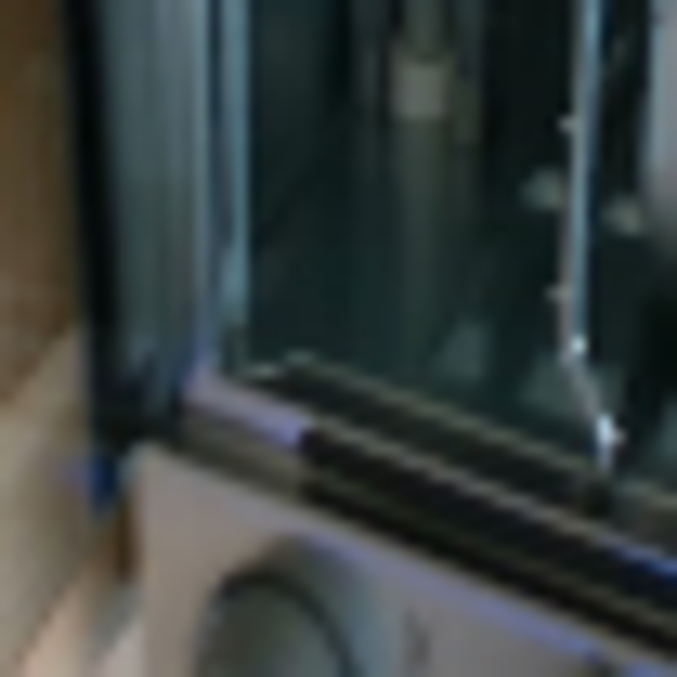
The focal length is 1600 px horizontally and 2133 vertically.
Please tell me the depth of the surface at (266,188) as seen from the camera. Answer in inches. It's about 13.4 inches away.
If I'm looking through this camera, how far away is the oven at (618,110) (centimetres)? It's roughly 32.0 centimetres from the lens.
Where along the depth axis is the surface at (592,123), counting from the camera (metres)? Somewhere near 0.303 metres.
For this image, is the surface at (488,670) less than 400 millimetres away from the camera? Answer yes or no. Yes.
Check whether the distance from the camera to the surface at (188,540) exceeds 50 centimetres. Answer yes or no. No.
